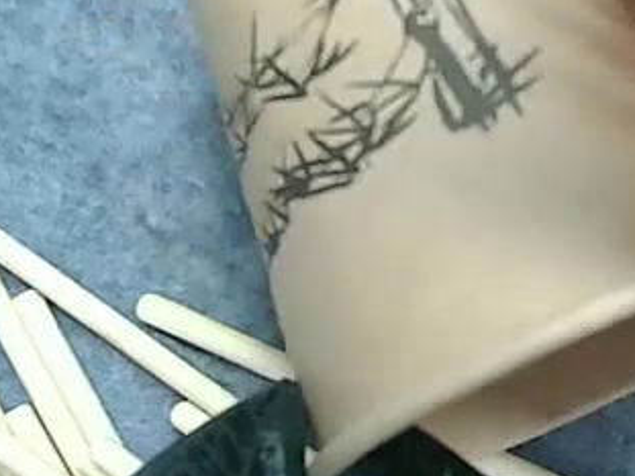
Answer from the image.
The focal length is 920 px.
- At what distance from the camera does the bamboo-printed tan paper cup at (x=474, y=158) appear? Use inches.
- About 4.0 in.
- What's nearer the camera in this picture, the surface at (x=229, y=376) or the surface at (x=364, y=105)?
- The surface at (x=364, y=105).
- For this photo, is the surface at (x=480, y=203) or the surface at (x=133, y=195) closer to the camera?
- The surface at (x=480, y=203).
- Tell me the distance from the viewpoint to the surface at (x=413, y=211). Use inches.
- About 4.0 in.
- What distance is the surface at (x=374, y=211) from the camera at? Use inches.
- About 4.2 in.
